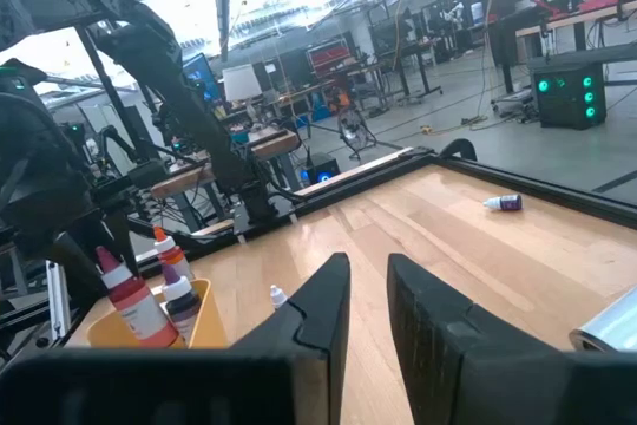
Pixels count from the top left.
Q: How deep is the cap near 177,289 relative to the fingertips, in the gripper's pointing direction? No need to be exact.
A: 0.23 m
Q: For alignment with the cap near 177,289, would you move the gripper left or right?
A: left
